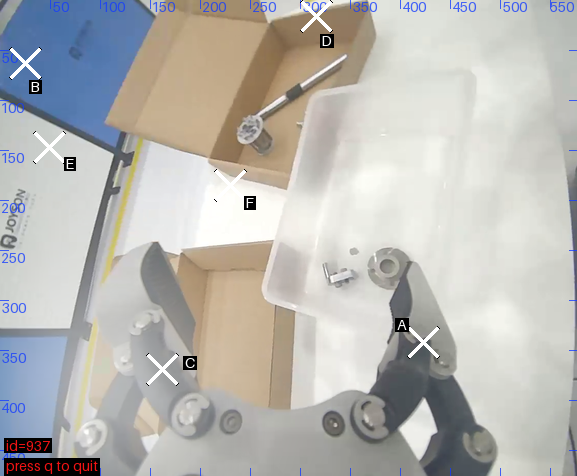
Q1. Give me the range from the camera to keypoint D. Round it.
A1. Around 0.44 meters.

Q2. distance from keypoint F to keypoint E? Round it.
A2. Around 1.86 meters.

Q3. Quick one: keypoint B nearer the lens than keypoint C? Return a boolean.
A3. False

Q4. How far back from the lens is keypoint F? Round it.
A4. Around 0.50 meters.

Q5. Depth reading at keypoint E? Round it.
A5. Around 1.49 meters.

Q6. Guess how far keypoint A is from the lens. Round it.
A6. Around 0.08 meters.

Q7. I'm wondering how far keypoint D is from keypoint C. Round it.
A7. Around 0.59 meters.

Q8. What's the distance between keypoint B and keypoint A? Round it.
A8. Around 2.44 meters.

